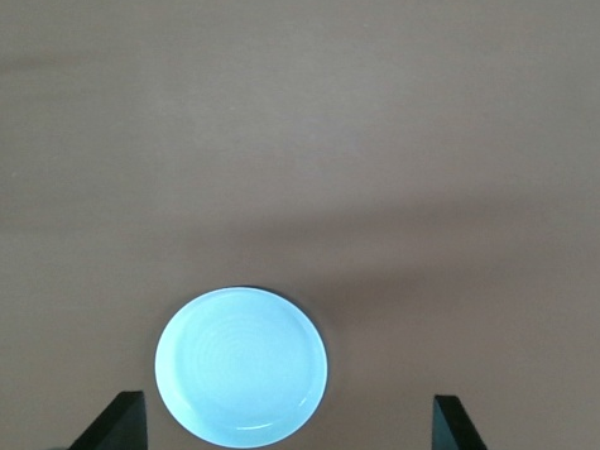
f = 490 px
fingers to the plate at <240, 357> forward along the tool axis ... 0.363 metres
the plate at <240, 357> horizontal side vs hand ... left
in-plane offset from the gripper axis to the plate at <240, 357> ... left by 0.081 metres, down by 0.124 metres
